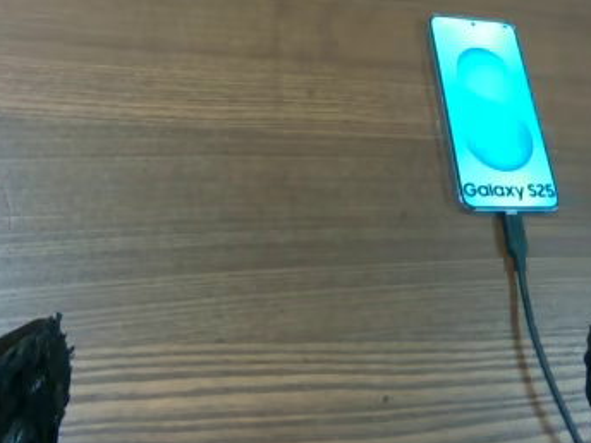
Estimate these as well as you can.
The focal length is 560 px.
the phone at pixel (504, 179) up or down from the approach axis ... down
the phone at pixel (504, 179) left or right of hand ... right
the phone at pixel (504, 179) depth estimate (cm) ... 35.1
